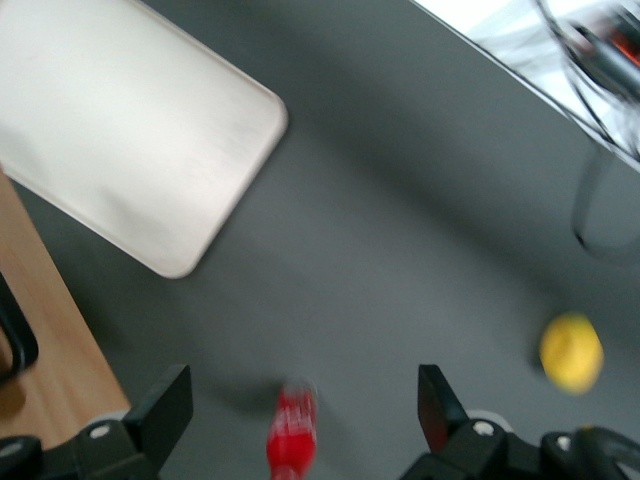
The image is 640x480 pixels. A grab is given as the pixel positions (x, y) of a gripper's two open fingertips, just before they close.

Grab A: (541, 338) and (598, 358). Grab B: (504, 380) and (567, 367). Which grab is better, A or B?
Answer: A

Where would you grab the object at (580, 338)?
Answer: [[537, 358], [600, 344]]

